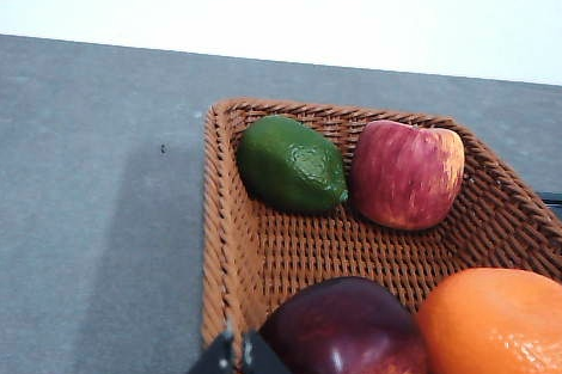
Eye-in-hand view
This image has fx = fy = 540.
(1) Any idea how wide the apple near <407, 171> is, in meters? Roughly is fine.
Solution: Around 0.07 meters.
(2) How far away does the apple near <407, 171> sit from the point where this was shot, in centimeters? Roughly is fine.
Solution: Around 33 centimeters.
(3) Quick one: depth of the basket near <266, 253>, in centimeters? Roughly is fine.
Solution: Around 33 centimeters.
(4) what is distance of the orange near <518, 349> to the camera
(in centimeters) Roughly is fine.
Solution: Around 21 centimeters.
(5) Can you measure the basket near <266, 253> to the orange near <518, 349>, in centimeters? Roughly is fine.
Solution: Around 16 centimeters.
